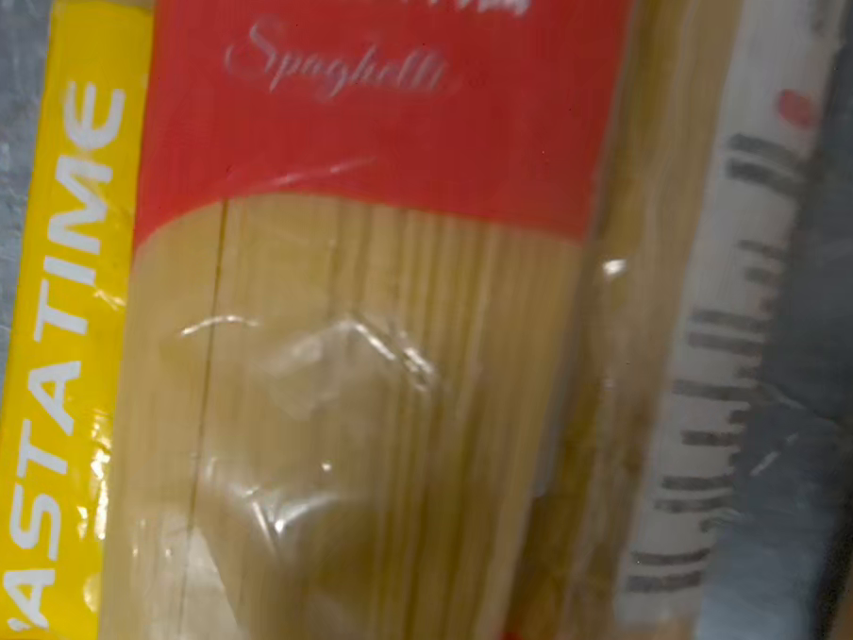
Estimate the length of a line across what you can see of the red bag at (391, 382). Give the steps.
Actual size ≈ 8.1 cm
Edge pixels: (122, 355), (555, 400)
Size in the image = √((555 − 122)² + (400 − 355)²) = 435 px
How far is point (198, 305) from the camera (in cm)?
11.5
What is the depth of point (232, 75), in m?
0.112
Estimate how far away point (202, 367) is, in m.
0.114
